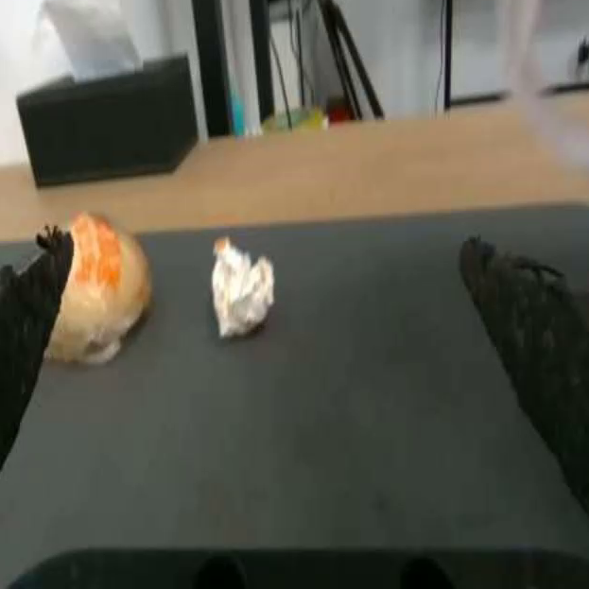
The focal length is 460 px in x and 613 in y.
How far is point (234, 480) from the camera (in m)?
0.212
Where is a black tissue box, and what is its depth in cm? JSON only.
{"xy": [128, 124], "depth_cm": 56.3}
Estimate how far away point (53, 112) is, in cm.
57.9
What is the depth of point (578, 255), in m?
0.301
